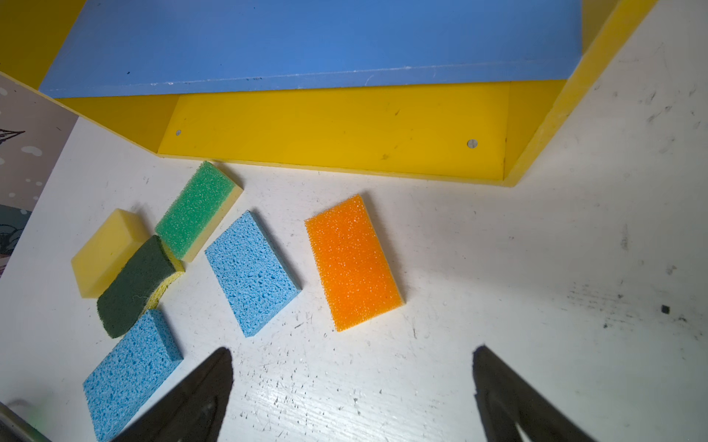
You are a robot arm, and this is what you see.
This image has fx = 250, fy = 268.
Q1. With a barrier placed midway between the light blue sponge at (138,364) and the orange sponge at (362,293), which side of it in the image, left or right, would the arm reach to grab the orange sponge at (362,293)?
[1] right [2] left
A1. 1

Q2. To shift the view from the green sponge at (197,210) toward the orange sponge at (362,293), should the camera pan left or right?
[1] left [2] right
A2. 2

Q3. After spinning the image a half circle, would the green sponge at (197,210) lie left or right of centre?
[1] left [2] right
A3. 2

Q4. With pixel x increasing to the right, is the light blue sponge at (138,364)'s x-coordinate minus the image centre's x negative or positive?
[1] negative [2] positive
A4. 1

